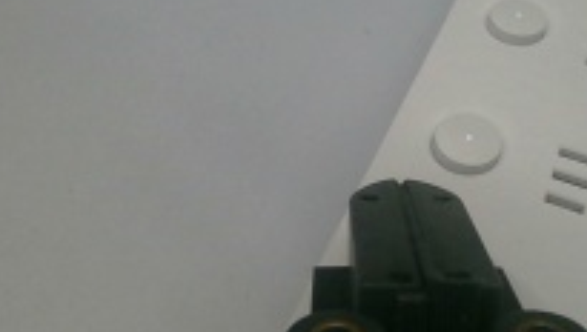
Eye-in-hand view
> Work out how far the point at (582, 78) is from the camera's viewpoint. Answer in mm. Return JSON.
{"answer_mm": 147}
> What's the depth to the surface at (24, 1)? Answer in mm. Return JSON.
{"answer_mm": 218}
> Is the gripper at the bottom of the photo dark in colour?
Yes, it is.
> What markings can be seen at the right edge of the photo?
There are a few short, parallel grey slots or lines on the white surface.
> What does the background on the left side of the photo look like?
It is a plain, smooth, light grey surface.
> Tell me the distance from the viewpoint to the surface at (10, 38). Answer in mm. Return JSON.
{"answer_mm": 207}
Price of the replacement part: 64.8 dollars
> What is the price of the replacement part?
64.8 dollars
